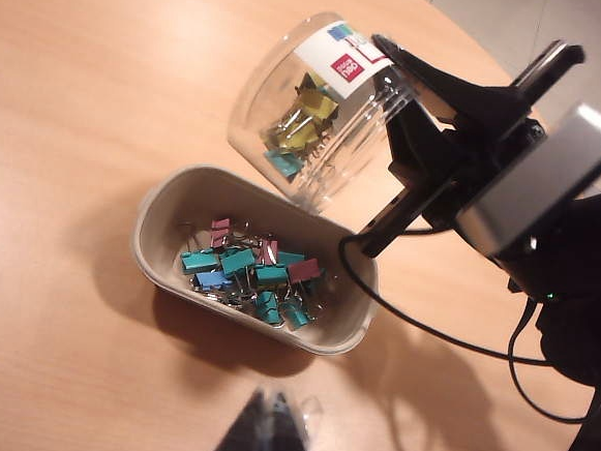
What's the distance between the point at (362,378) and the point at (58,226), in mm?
Straight line: 268 mm.
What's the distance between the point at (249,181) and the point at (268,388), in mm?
Straight line: 162 mm.
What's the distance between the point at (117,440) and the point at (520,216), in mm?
Straight line: 277 mm.
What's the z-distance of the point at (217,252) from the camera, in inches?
That's 14.9 in.
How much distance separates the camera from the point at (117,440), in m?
That's 0.308 m.
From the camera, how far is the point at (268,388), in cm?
Roughly 35.6 cm.
